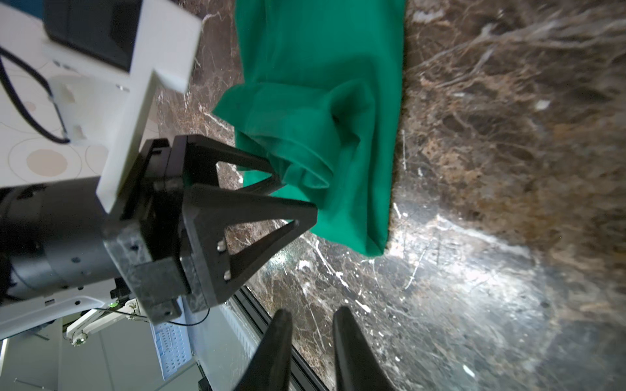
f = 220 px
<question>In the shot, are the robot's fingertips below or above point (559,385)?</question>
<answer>Above.</answer>
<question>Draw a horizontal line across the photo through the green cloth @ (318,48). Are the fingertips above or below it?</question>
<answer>Below.</answer>
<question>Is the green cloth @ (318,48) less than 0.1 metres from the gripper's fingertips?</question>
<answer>No.</answer>
